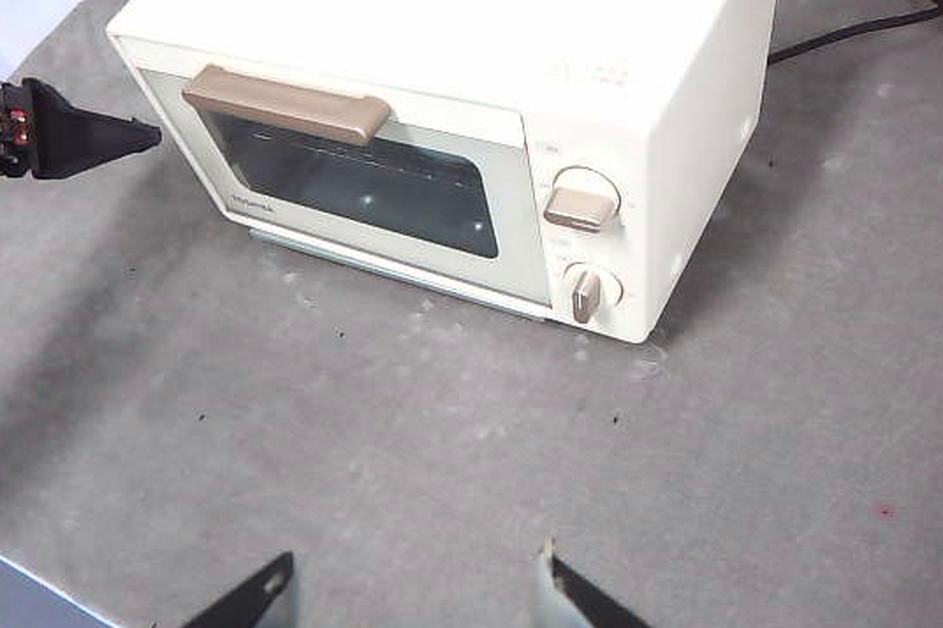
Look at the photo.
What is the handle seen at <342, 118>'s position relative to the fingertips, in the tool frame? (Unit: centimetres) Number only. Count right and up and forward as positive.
(-3.9, 6.9, 34.0)
